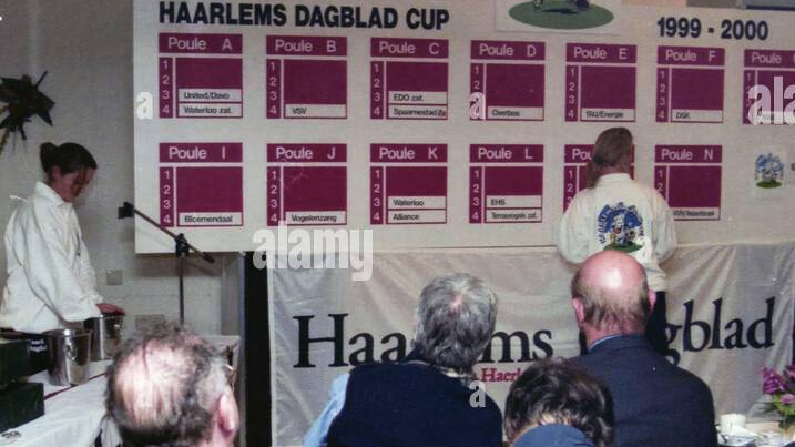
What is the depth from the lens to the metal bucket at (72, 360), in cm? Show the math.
Edge pixels: (68, 327), (68, 386)
Physical span across the line of sight ≈ 18.3 cm
Apparent span = 386 − 327 = 59 px
Focal length ≈ 1020 px
Depth = focal length × physical span / apparent span = 1020 × 18.3 / 59 = 316.4 cm
